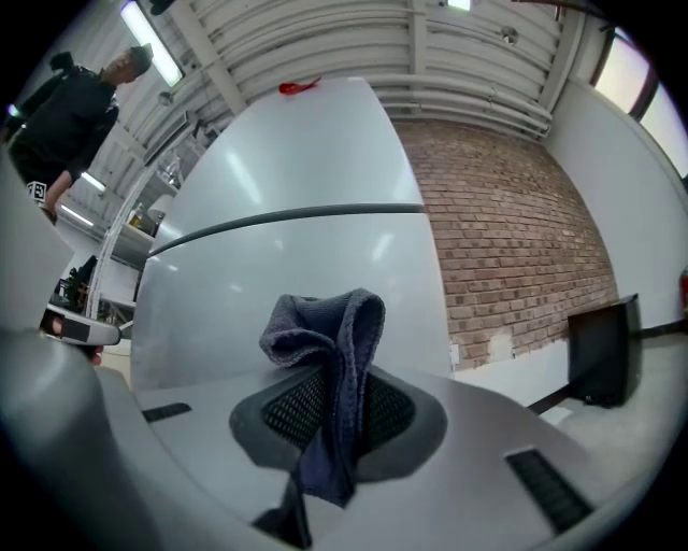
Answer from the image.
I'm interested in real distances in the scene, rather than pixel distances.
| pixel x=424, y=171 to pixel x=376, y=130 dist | 100.1 centimetres |
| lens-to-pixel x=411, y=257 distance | 13.8 centimetres |
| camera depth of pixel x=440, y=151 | 98.5 centimetres |
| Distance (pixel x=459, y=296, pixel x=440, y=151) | 116.3 centimetres |
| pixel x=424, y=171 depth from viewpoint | 93.7 centimetres |
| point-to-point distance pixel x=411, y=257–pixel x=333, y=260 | 6.9 centimetres |
